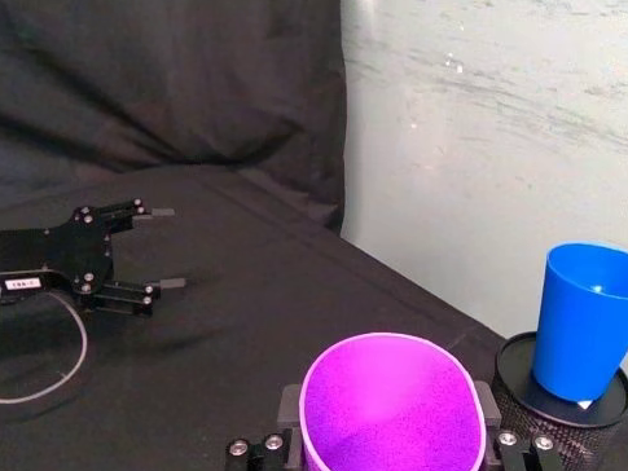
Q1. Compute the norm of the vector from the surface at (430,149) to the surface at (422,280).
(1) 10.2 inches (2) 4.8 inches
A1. (1) 10.2 inches

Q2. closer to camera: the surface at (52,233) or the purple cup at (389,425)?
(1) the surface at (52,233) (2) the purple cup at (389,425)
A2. (2) the purple cup at (389,425)

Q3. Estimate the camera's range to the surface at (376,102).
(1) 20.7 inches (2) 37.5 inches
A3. (2) 37.5 inches

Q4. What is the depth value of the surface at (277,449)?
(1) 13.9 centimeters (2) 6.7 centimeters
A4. (1) 13.9 centimeters

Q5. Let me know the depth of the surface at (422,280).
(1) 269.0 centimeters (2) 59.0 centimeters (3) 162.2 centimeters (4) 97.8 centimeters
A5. (4) 97.8 centimeters

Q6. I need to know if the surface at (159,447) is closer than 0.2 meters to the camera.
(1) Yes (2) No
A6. (2) No

